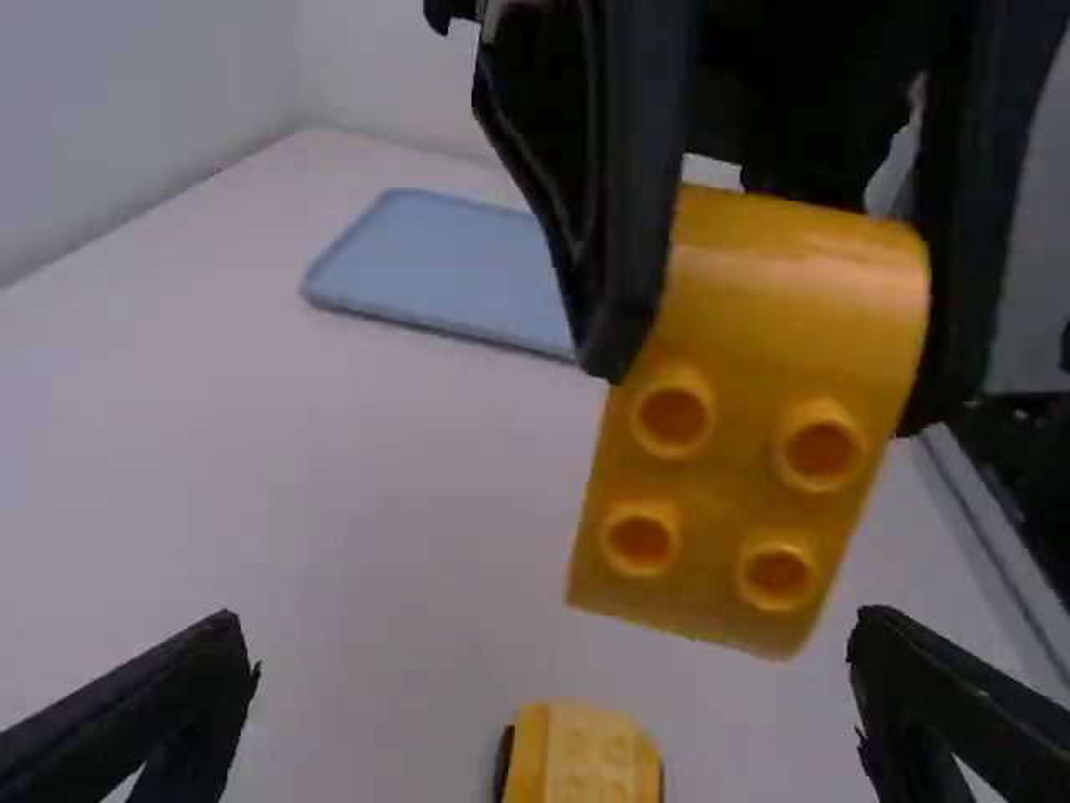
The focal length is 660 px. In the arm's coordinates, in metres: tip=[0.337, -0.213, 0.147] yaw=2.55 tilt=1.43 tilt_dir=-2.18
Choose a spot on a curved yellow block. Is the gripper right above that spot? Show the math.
Curved yellow block: at (728, 484)
Where the gripper would land: (552, 644)
Offset right in the image ≈ 0.014 m
Offset up in the image ≈ -0.005 m (as if seen from straight overhead; perspective puts the point's pixel above the landing spot)
Image right, in the arm's axes = (cos(yaw), sin(yaw)) = (cos(2.55), sin(2.55)) = (-0.830, 0.558)
Image up, in the arm's axes = (-sin(yaw), cos(yaw)) = (-0.558, -0.830)
Move = offset right × image right + offset up × image up = 0.014 × (-0.830, 0.558) + (-0.005) × (-0.558, -0.830) = (-0.009, 0.012) m
New position = tip + move = (0.337, -0.213) + (-0.009, 0.012) = (0.328, -0.201) m
Distance to move = √((-0.009)² + 0.012²) = 0.015 m
Lined up (within 0.02 m)? 0.015 < 0.02, so yes
